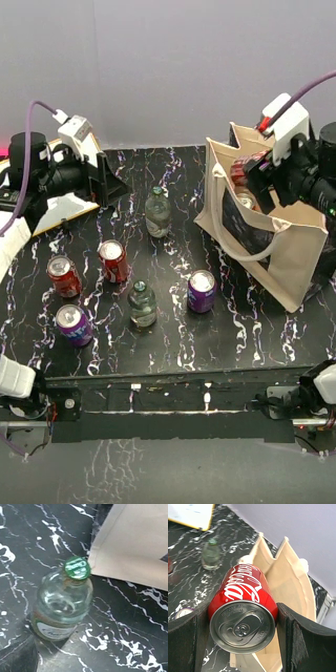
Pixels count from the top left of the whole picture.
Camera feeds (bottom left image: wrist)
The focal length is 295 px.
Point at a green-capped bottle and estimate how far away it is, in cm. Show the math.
Pixel: (62, 604)
Endpoints: (38, 591), (90, 606)
Apparent span = sqrt((90 - 38)**2 + (606 - 591)**2) = 54 px
Physical span ~ 5.9 cm
Distance from the camera = focal length * physical span / apparent span = 295 * 5.9 / 54 = 32.2 cm
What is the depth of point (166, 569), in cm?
46.4
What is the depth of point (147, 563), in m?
0.46
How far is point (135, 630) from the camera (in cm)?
47.0
